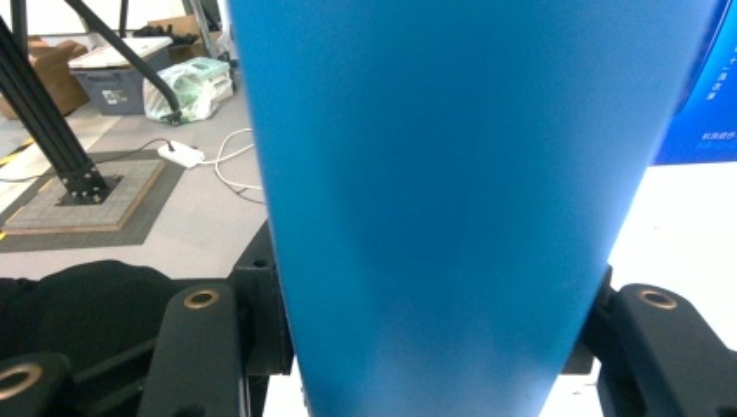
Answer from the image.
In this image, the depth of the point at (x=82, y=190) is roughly 63 in.
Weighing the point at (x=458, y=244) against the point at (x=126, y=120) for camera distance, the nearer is the point at (x=458, y=244).
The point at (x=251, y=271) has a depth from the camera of 3 in.
